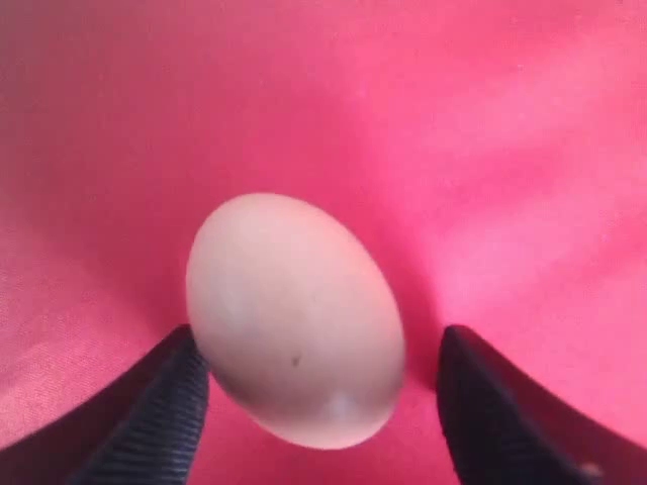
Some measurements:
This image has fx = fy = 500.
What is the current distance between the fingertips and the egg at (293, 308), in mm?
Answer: 27 mm
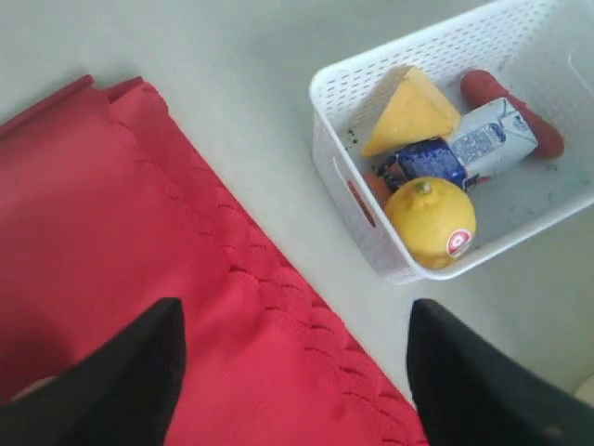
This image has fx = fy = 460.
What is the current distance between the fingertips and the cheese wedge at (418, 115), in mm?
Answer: 230 mm
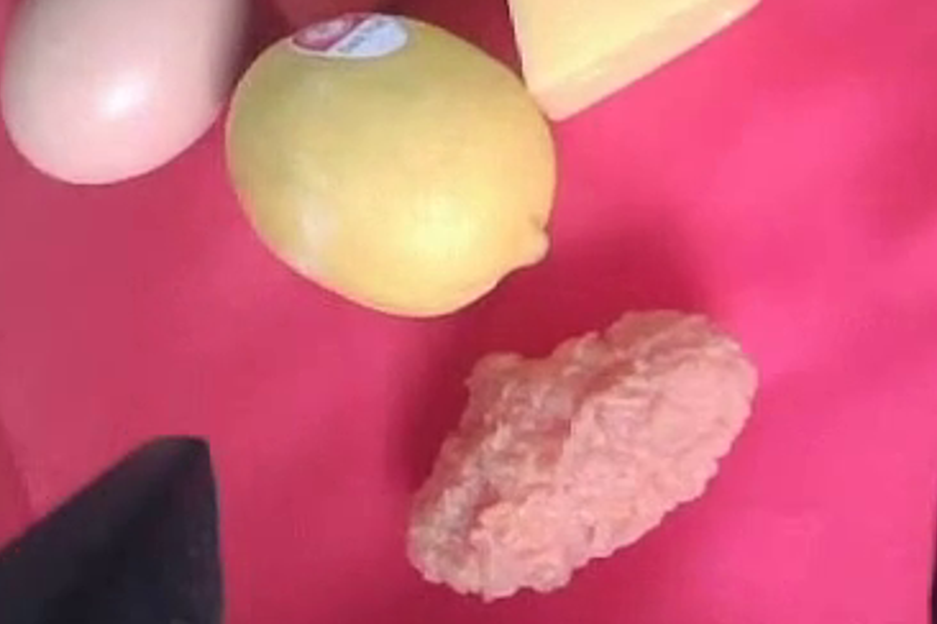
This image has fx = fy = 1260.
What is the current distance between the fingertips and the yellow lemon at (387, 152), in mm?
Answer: 102 mm
